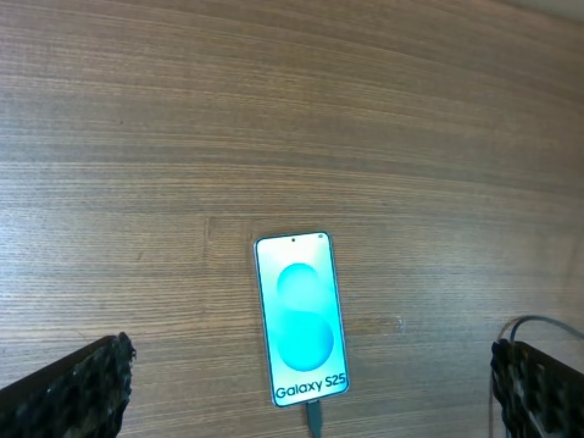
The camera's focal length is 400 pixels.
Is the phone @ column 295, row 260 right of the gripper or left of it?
Left
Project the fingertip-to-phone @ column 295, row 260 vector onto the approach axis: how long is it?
Around 226 millimeters
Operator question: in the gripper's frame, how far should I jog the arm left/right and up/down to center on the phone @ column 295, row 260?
20 millimeters to the left; 114 millimeters down
